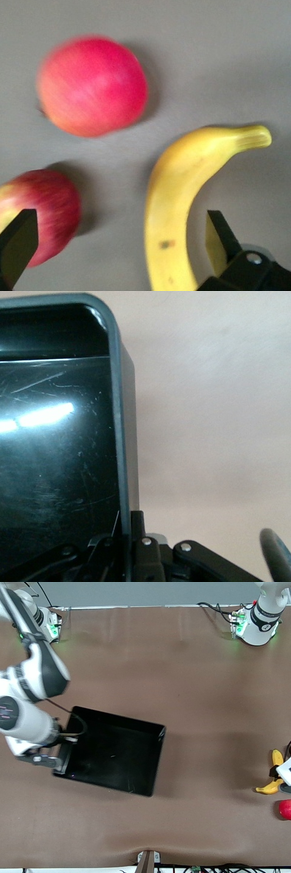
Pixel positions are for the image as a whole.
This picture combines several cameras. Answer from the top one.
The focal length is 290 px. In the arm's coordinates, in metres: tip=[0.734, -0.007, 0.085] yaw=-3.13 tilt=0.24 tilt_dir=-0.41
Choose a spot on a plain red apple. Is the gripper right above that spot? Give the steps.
Plain red apple: at (94, 84)
Where the gripper would land: (149, 189)
Error right in the image ≈ -0.018 m
Error up in the image ≈ 0.082 m
Image right, in the arm's axes = (cos(yaw), sin(yaw)) = (cos(-3.13), sin(-3.13)) = (-1.000, -0.012)
Image up, in the arm's axes = (-sin(yaw), cos(yaw)) = (0.012, -1.000)
Move = error right × image right + error up × image up = -0.018 × (-1.000, -0.012) + 0.082 × (0.012, -1.000) = (0.019, -0.082) m
Goal = tip + move = (0.734, -0.007) + (0.019, -0.082) = (0.753, -0.089) m
Length of the move = √(0.019² + (-0.082)²) = 0.084 m
Lined up (within 0.02 m)? 0.084 ≥ 0.02, so no
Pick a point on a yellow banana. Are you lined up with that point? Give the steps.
Yellow banana: at (178, 217)
Where the gripper would land: (149, 189)
Error right in the image ≈ 0.028 m
Error up in the image ≈ -0.011 m
Image right, in the arm's axes = (cos(yaw), sin(yaw)) = (cos(-3.13), sin(-3.13)) = (-1.000, -0.012)
Image up, in the arm's axes = (-sin(yaw), cos(yaw)) = (0.012, -1.000)
Move = error right × image right + error up × image up = 0.028 × (-1.000, -0.012) + (-0.011) × (0.012, -1.000) = (-0.028, 0.011) m
Goal = tip + move = (0.734, -0.007) + (-0.028, 0.011) = (0.706, 0.004) m
Length of the move = √((-0.028)² + 0.011²) = 0.030 m
Lined up (within 0.02 m)? 0.030 ≥ 0.02, so no
